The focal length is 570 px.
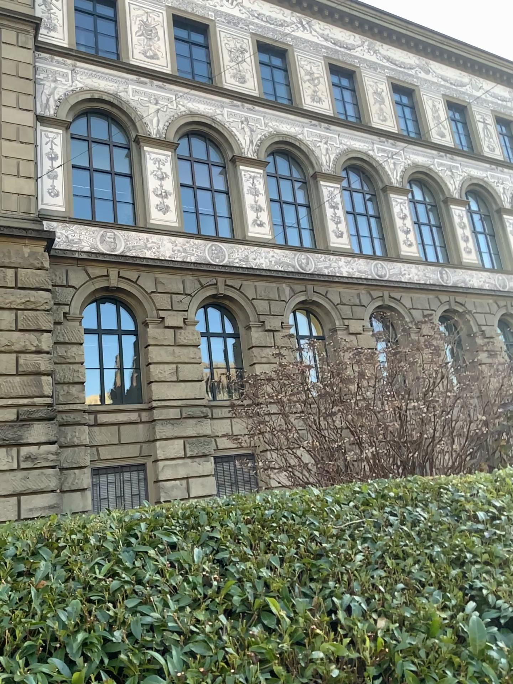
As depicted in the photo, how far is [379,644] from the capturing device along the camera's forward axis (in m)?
1.37

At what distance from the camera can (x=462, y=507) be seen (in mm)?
2193

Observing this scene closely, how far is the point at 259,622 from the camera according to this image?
55.8 inches

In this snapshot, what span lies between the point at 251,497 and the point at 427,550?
72 cm

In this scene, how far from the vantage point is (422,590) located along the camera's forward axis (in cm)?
161

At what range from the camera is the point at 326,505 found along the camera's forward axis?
2.17 meters

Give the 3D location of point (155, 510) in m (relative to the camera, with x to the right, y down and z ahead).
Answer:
(-0.37, 0.64, 2.08)

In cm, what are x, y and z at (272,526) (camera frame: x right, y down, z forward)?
(6, 65, 192)

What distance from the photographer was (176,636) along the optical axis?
1308 mm

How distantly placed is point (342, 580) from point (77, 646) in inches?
29.7

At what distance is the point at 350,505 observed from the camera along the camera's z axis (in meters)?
2.18

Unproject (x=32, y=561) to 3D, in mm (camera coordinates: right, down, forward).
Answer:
(-602, 610, 1530)

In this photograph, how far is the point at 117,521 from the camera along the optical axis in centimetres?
187

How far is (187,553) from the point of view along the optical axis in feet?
5.51
